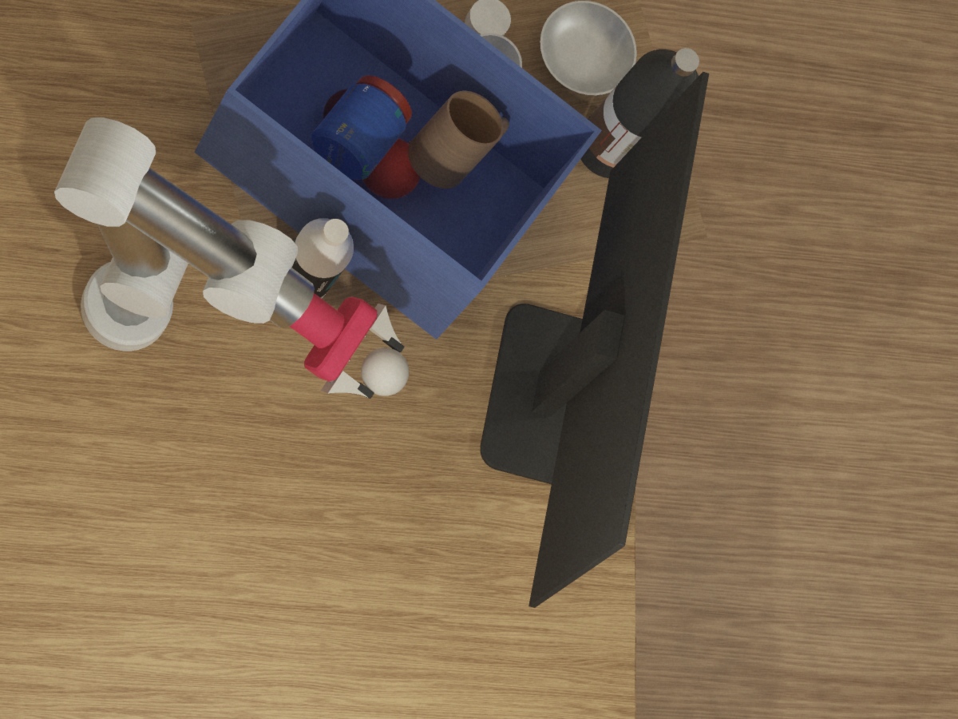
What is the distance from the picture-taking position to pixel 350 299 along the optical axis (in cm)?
356.0

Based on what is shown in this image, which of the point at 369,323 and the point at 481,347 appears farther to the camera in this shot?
the point at 481,347

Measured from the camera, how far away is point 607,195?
3822 mm

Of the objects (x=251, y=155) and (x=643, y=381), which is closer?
(x=643, y=381)

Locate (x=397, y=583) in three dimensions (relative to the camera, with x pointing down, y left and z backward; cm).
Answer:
(27.2, 9.9, -370.2)

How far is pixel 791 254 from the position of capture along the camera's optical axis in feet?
15.44

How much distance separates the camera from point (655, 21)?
15.586ft

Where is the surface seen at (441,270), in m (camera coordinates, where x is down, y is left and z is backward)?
(-0.106, 0.045, -3.625)

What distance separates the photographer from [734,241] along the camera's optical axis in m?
4.68

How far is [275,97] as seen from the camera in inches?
150.68

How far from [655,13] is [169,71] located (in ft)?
3.85

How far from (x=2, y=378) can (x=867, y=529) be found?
152.9 cm

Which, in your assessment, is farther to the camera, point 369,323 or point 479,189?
point 479,189

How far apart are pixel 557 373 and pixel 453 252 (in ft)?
0.76

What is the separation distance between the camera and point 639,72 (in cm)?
370.2

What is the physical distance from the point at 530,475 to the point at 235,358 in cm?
39.3

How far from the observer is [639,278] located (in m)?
3.55

